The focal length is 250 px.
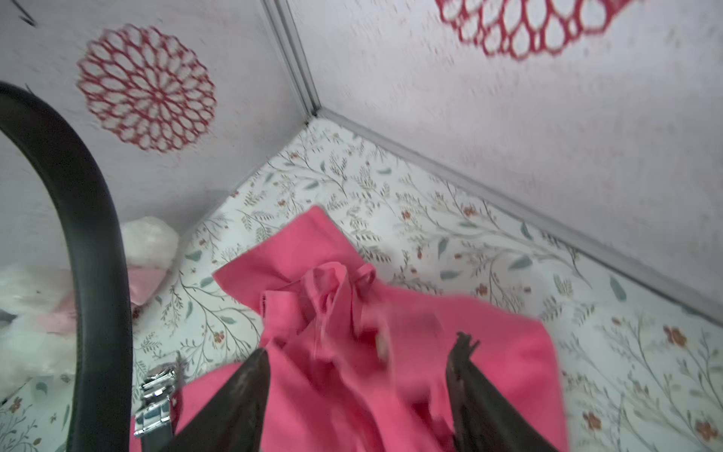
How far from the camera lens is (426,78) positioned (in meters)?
0.36

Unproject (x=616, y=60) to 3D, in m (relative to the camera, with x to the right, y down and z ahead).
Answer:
(0.228, -0.132, 0.222)

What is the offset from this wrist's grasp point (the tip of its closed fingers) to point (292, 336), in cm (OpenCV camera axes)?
(-7.7, 7.3, 19.6)

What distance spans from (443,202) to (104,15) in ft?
1.66

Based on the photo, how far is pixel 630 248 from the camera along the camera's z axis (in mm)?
316

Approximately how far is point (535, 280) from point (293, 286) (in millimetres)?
318

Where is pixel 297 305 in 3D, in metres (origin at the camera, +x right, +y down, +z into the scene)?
(-0.074, 0.095, 0.306)

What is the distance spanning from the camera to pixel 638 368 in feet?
0.85

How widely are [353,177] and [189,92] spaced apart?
12.01 inches

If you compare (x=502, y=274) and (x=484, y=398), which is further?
(x=502, y=274)

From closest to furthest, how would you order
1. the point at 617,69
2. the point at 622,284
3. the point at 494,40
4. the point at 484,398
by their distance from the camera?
the point at 484,398 < the point at 617,69 < the point at 494,40 < the point at 622,284

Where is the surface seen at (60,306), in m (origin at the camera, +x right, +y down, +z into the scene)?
(-0.352, 0.094, 0.297)

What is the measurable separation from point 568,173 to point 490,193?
9.8 centimetres

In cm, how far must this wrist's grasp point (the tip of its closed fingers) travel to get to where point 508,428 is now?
4.9

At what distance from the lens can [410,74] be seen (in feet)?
1.23

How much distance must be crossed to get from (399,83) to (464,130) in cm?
12.3

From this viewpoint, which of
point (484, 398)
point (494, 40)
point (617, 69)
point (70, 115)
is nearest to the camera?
point (484, 398)

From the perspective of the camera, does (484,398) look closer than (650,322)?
Yes

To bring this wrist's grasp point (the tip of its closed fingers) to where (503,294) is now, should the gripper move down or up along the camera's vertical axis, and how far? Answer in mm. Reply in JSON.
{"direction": "down", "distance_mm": 36}

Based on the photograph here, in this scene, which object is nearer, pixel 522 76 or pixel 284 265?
pixel 522 76

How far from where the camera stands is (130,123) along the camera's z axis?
383 millimetres

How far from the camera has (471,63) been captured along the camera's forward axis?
306 mm

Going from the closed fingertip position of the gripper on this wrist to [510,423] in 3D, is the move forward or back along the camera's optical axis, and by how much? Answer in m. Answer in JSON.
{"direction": "back", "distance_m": 0.033}

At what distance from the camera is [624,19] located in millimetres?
204

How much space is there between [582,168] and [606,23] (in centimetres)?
14.3

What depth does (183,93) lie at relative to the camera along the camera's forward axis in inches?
16.44

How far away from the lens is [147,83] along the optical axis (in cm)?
37.8
